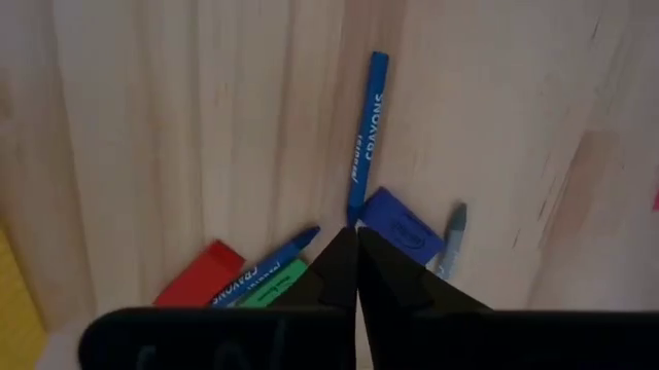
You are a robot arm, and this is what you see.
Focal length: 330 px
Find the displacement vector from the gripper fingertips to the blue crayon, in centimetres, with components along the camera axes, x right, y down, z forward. [0.7, -5.0, 4.8]
